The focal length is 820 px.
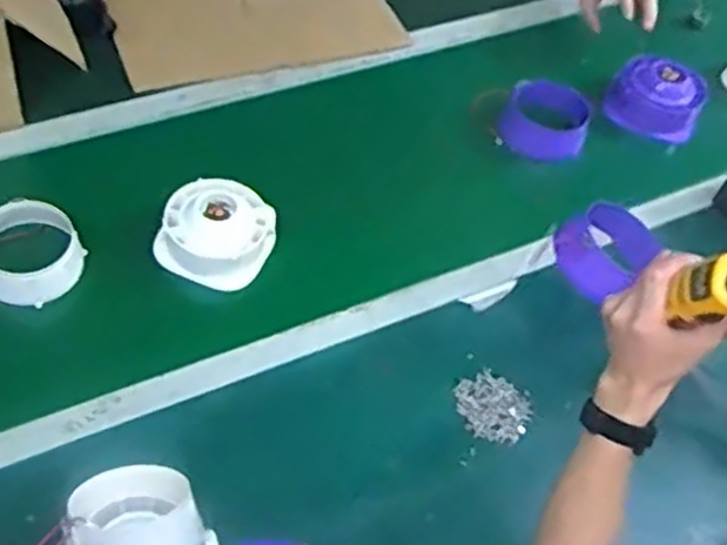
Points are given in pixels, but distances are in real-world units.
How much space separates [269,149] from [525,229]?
16.61 inches

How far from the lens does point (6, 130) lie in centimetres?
108.2

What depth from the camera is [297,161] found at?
1.182m

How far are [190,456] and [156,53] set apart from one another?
2.166 ft

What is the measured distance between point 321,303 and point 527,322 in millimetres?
277

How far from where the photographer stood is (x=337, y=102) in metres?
1.236

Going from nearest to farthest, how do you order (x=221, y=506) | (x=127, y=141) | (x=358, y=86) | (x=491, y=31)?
(x=221, y=506)
(x=127, y=141)
(x=358, y=86)
(x=491, y=31)

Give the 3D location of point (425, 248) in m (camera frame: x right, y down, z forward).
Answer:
(0.089, -0.034, 1.215)

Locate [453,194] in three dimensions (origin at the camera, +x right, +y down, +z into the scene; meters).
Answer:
(0.132, -0.116, 1.249)

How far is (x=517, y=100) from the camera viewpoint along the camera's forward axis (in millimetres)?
1231

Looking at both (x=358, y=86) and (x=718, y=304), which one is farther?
(x=358, y=86)

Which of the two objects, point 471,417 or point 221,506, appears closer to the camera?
point 221,506

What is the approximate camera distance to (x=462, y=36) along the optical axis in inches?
53.54

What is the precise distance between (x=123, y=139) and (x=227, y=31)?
10.73 inches

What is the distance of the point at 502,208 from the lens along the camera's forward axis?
1.279 meters

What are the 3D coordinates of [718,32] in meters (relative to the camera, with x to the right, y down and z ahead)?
(0.600, -0.409, 1.497)

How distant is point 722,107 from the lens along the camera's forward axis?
4.738ft

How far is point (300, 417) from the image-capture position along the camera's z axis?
34.69 inches

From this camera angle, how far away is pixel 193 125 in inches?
44.73

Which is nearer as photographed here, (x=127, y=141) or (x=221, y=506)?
(x=221, y=506)

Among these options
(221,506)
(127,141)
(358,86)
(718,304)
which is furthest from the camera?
(358,86)

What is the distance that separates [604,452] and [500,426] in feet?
0.642

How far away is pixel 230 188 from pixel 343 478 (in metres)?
0.389
